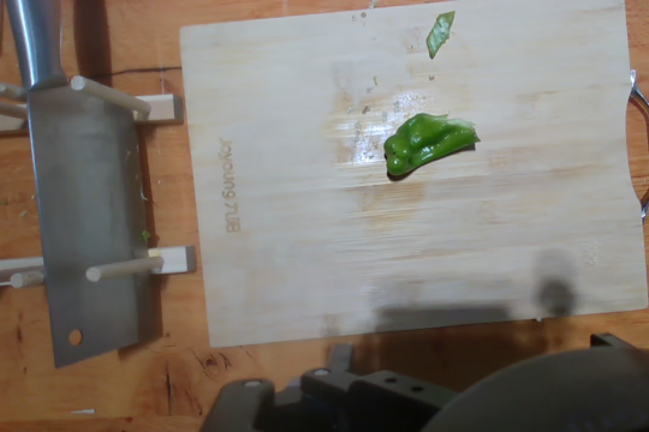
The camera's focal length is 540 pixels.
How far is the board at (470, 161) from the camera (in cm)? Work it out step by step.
Actual size ≈ 32.3 cm
Opposite edges: (195, 186), (625, 148)
Size in pixels = sqrt((625 - 195)^2 + (186 - 148)^2) = 432 px
Distance from the camera = focal length * actual size / size in pixels = 540 * 32.3 / 432 = 40.4 cm
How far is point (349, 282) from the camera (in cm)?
41.1
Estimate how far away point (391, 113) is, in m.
0.406
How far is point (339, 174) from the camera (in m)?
0.408
